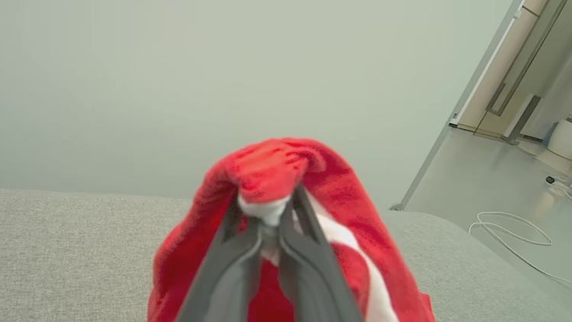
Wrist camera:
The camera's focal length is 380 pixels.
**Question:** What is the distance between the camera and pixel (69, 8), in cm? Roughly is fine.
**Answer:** 49

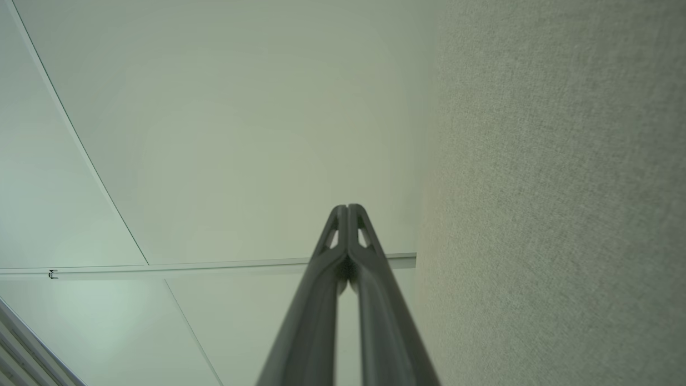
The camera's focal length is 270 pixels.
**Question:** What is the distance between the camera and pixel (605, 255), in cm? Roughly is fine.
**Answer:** 12

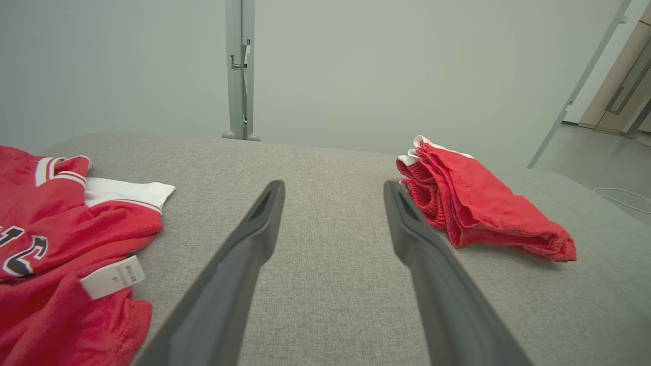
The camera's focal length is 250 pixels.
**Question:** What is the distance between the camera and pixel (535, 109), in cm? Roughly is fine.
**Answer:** 71

